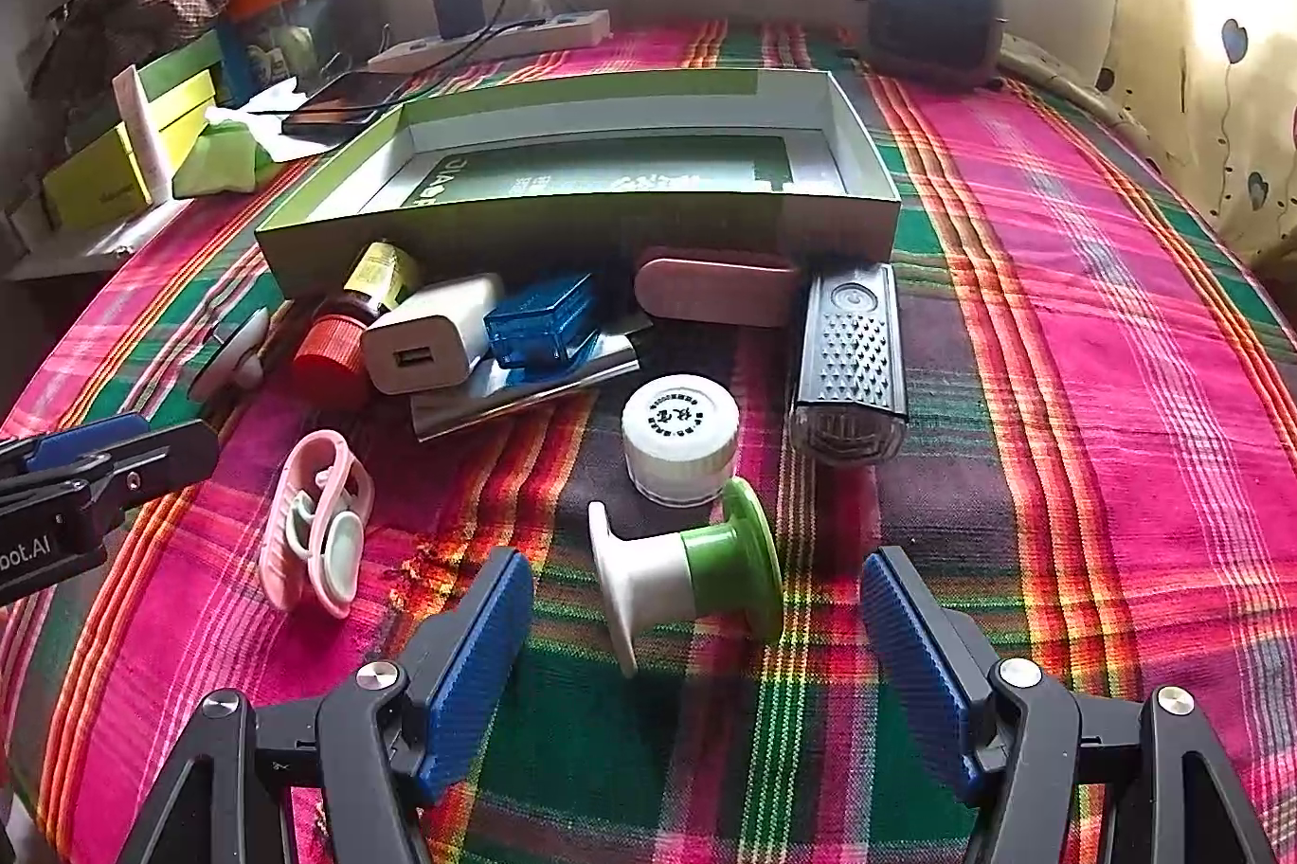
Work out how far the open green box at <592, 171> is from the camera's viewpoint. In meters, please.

It's 0.251 meters away.

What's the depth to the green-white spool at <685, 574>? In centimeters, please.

I'd say 9.9 centimeters.

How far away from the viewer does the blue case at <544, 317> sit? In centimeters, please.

Maybe 14.0 centimeters.

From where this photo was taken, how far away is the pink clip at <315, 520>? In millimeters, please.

I'd estimate 113 millimeters.

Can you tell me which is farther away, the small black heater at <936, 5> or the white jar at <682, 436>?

My answer is the small black heater.

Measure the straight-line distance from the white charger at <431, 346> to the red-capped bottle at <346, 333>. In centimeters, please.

Roughly 3.2 centimeters in a straight line.

